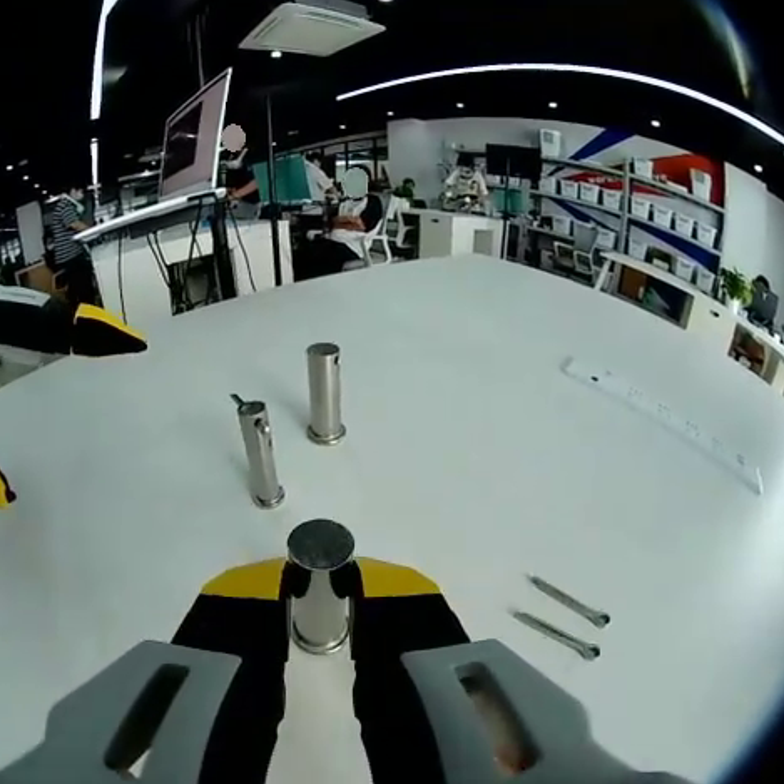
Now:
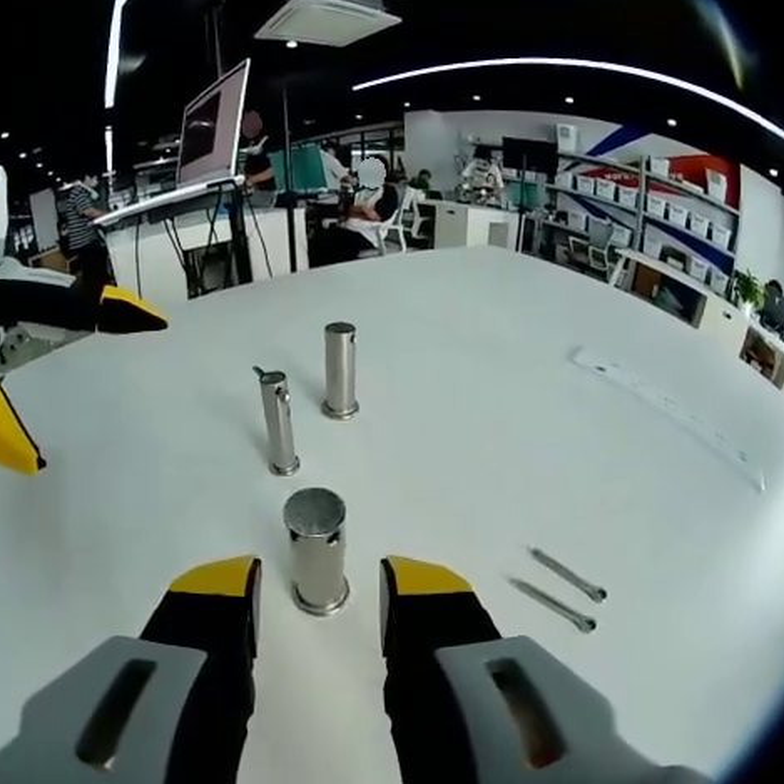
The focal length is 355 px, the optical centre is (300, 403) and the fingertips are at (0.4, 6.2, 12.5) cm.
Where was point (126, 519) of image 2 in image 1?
[107, 552]
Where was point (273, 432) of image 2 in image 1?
[254, 463]
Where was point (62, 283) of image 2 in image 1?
[35, 302]
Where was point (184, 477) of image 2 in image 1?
[165, 509]
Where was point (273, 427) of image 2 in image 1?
[254, 458]
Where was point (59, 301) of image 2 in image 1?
[32, 321]
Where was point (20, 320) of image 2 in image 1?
out of view
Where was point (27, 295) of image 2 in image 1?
[0, 315]
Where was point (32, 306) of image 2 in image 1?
[5, 327]
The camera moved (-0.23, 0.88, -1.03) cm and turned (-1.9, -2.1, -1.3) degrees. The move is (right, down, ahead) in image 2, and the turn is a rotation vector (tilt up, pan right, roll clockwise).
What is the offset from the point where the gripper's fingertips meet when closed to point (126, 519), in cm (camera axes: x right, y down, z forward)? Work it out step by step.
In image 1: (107, 552)
Lens distortion: too large to triangulate
Depth ≈ 18.2 cm
Right of the camera ≈ -10.2 cm
Down from the camera ≈ 6.7 cm
From the fingertips = (right, down, depth) − fingertips = (-10.2, 6.7, 18.2) − (0.4, 6.2, 12.5) = (-10.6, 0.5, 5.7) cm
Would closing now pinch that exact spot? no
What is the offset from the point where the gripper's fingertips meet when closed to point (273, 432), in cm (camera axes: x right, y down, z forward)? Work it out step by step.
In image 1: (254, 463)
Lens distortion: small
With the camera's turn undone = (254, 463) rotated by (1.9, 2.1, 1.3) degrees = (266, 450)
Shift in y = 450 − 432 = 18 px
Pixels from centre = 450 − 403 = 47 px
Depth = (focal length × move down − pixels from centre × move ahead) / shift = (355 × 0.88 − 47 × (-1.03)) / 18 = (312.4 − (-48.41)) / 18 = 360.81 / 18 = 20.0 cm
Right of the camera = (x − centre x) × depth / focal length = (273 − 300) × 20.0 / 355 = -1.5 cm
Down from the camera = (y − centre y) × depth / focal length = (432 − 403) × 20.0 / 355 = 1.6 cm
From the fingertips = (right, down, depth) − fingertips = (-1.5, 1.6, 20.0) − (0.4, 6.2, 12.5) = (-1.9, -4.6, 7.5) cm
Would closing now pinch that exact spot? no
